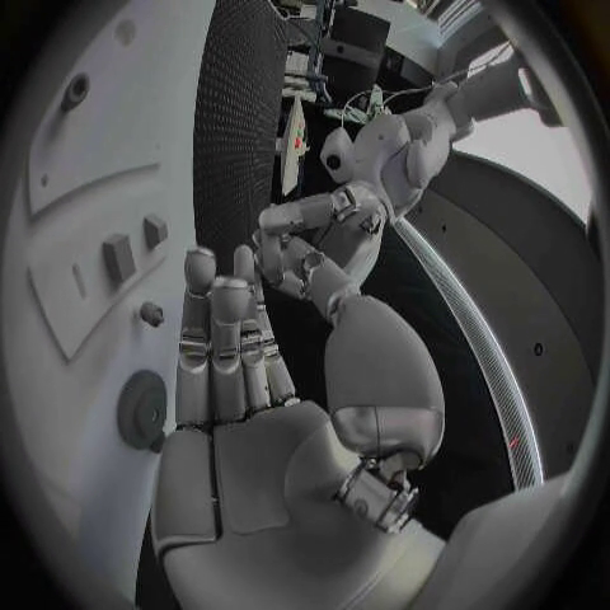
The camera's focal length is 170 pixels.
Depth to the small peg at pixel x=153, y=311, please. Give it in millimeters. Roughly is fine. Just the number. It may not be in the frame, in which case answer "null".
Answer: 101
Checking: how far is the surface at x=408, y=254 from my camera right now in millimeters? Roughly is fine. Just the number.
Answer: 1918
